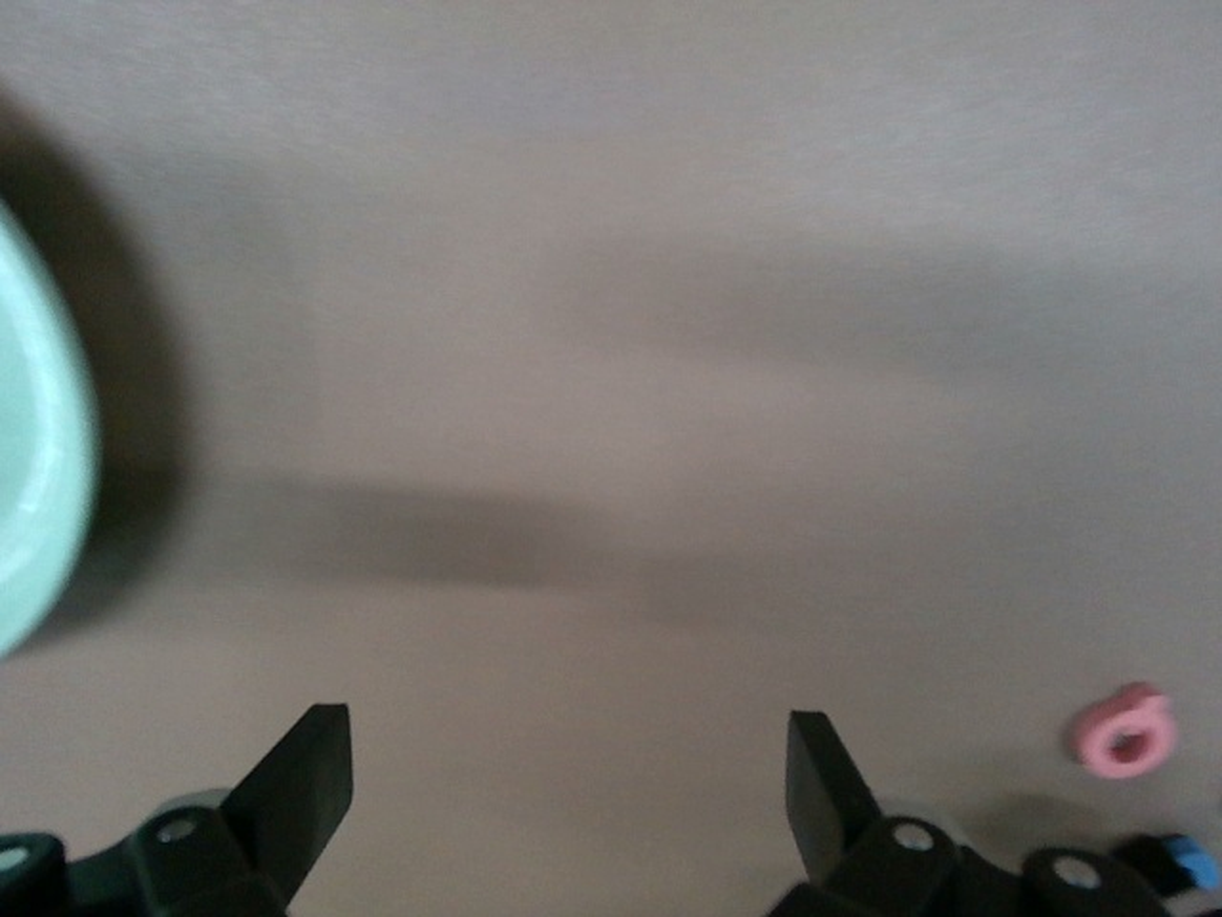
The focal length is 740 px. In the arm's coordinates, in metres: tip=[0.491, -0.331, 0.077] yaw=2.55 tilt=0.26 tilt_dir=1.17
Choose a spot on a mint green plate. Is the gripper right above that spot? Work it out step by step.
Mint green plate: pixel (41, 467)
Where the gripper would land: (571, 569)
Offset right in the picture ≈ -0.153 m
Offset up in the picture ≈ 0.045 m
Picture right, in the arm's axes = (cos(yaw), sin(yaw)) = (cos(2.55), sin(2.55)) = (-0.830, 0.558)
Picture up, in the arm's axes = (-sin(yaw), cos(yaw)) = (-0.558, -0.830)
Move = offset right * picture right + offset up * picture up = -0.153 * (-0.830, 0.558) + 0.045 * (-0.558, -0.830) = (0.102, -0.123) m
Target = tip + move = (0.491, -0.331) + (0.102, -0.123) = (0.593, -0.454) m
Length of the move = sqrt(0.102^2 + (-0.123)^2) = 0.160 m
Lined up (within 0.02 m)? 0.160 >= 0.02, so no
